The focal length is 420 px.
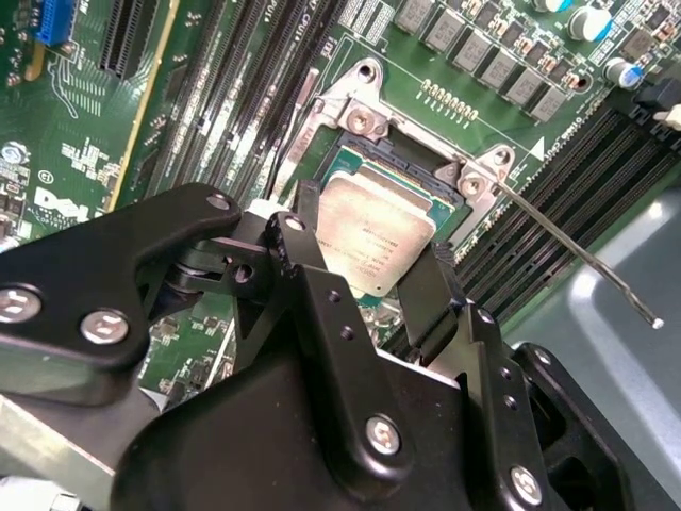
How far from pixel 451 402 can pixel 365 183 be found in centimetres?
7.6

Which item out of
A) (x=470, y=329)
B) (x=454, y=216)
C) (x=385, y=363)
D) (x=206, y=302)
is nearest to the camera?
(x=385, y=363)

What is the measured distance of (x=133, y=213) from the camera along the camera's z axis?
0.086 meters

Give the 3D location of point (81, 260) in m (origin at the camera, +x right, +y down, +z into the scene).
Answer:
(-0.043, 0.001, 0.069)

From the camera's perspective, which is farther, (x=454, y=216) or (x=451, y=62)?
(x=454, y=216)

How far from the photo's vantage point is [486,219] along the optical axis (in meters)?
0.162

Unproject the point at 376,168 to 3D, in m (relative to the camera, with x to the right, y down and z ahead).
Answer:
(0.012, -0.028, 0.139)

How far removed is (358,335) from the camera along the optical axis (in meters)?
0.080

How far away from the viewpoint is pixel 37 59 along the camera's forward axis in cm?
12.1

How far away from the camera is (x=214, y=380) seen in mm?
214

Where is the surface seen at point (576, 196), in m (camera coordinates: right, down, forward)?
(0.087, -0.021, 0.154)

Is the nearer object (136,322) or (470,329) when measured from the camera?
(136,322)

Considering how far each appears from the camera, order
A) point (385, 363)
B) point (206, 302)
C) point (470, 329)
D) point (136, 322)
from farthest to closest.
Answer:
point (206, 302)
point (470, 329)
point (385, 363)
point (136, 322)

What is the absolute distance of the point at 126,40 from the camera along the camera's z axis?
0.117 meters

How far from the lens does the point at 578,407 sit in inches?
3.87

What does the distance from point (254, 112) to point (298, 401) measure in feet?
0.329

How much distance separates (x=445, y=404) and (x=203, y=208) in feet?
0.228

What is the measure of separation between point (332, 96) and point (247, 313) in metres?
0.074

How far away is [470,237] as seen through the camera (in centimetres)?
16.7

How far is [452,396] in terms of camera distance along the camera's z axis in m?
0.090

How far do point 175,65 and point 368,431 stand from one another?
105 millimetres

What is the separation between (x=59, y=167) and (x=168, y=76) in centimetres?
6.7

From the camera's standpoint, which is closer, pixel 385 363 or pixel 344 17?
pixel 385 363
